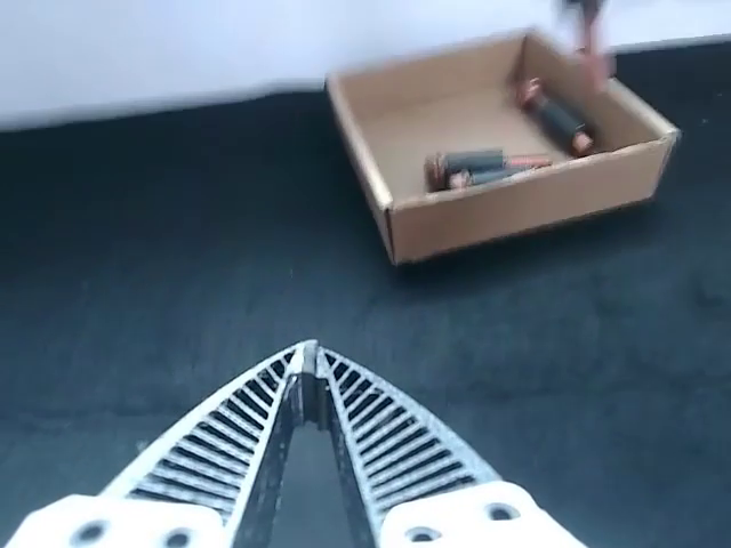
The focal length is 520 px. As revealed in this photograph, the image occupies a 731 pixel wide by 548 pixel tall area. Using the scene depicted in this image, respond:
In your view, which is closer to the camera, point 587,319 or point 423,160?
point 587,319

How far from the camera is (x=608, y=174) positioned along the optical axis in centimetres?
27.0

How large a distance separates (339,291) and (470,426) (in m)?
0.09

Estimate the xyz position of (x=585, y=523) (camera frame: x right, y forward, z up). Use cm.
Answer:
(7.9, 17.8, -8.8)

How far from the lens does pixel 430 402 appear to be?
0.22m

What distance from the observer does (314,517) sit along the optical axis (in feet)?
0.62

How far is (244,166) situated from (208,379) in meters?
0.16

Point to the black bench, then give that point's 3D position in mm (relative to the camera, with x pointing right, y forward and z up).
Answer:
(138, 252), at (-123, 297, 8)

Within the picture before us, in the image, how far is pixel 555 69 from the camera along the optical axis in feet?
1.14

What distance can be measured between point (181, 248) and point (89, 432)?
4.34 inches

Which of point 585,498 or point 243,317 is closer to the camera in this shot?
point 585,498

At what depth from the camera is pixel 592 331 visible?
23.0 centimetres

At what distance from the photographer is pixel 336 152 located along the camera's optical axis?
35.0 centimetres

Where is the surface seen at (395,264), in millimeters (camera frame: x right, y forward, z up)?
(21, 272, 1)

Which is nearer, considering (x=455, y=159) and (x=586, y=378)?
(x=586, y=378)

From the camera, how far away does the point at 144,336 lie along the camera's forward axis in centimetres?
25.5

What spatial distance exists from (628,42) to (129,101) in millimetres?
404

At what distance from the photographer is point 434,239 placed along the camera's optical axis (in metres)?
0.27
